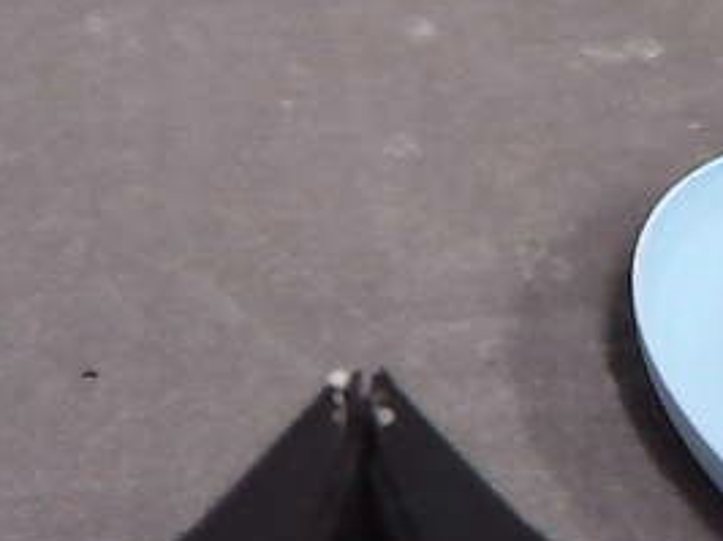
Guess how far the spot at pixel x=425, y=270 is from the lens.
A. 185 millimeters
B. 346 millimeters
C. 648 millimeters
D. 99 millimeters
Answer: B. 346 millimeters
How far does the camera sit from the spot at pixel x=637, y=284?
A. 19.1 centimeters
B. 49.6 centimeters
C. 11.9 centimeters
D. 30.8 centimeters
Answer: D. 30.8 centimeters
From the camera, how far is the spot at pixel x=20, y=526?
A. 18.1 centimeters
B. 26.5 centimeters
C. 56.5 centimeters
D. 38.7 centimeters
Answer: B. 26.5 centimeters
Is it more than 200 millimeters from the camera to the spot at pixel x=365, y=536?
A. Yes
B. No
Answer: B. No
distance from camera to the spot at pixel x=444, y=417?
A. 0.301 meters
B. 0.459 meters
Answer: A. 0.301 meters
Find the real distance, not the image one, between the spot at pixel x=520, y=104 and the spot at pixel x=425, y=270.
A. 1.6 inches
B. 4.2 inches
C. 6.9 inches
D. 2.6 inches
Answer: B. 4.2 inches
